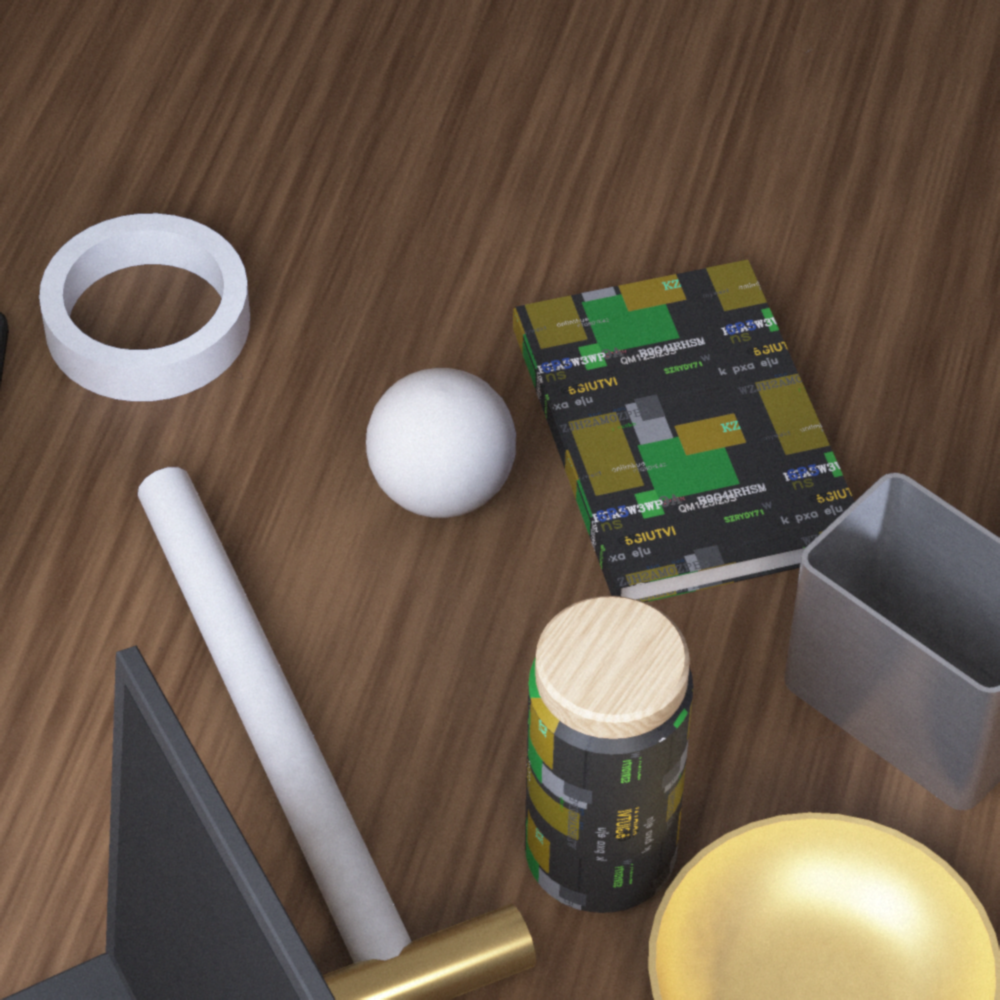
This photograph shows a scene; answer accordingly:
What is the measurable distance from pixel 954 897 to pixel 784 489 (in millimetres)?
226

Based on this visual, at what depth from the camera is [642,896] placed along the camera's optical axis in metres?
1.225

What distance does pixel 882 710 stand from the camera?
1.257m

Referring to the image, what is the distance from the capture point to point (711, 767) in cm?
127.7

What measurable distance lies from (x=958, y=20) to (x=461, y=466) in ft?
1.406

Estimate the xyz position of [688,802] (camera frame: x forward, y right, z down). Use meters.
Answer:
(1.266, 0.080, 0.128)

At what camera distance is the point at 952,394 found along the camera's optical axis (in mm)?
1405

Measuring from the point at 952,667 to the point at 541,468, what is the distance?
0.828ft

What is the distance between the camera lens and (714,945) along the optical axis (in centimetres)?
121.4

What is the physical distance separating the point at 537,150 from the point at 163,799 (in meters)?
0.540

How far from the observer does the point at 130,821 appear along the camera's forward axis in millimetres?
1111

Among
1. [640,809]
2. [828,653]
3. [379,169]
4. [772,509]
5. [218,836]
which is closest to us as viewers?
[218,836]

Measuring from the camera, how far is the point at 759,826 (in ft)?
3.996

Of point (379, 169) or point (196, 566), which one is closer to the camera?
point (196, 566)

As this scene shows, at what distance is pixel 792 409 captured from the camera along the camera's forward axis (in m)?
1.378

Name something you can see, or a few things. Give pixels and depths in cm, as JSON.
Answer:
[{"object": "bin", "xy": [885, 666], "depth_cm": 123.4}]

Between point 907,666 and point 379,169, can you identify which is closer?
point 907,666

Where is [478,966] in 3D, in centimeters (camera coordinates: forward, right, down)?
(119.3, -0.9, 18.6)
